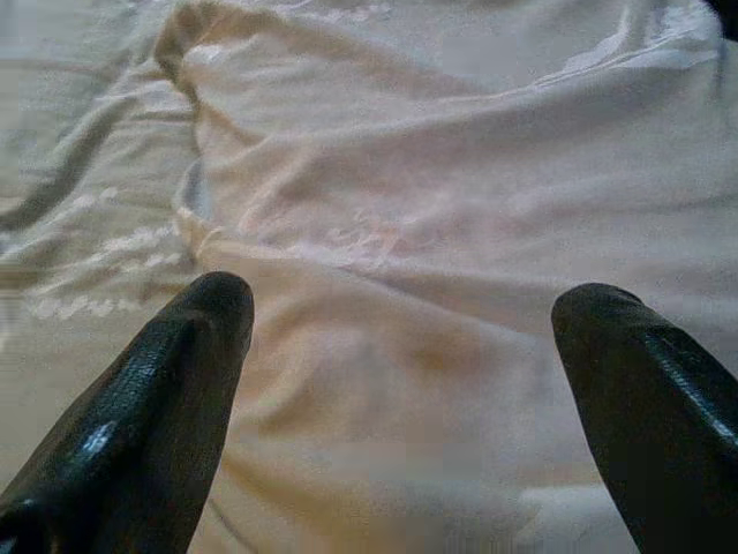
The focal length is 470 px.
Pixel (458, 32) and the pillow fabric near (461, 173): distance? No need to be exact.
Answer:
Looks like 13 centimeters.
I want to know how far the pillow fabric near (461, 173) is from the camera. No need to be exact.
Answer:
It's about 22 centimeters away.
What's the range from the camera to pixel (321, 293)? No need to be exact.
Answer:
Depth: 18 centimeters.
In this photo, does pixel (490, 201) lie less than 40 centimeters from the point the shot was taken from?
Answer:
yes
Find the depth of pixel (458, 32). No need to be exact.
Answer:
Looks like 29 centimeters.
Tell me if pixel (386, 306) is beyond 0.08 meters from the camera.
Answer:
yes
